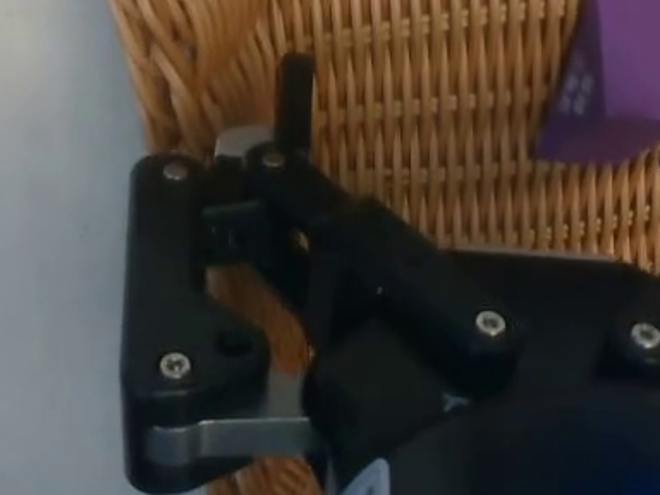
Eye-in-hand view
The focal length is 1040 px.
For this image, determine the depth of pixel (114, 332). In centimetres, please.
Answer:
Around 35.5 cm.
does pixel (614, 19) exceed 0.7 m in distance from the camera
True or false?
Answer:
False.
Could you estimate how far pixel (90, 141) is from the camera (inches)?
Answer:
Around 12.4 in.
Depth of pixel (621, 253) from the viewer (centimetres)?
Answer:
Around 34.8 cm.
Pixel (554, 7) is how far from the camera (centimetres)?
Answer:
Around 29.7 cm.
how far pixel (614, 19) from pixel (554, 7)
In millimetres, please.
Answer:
Around 18 mm.
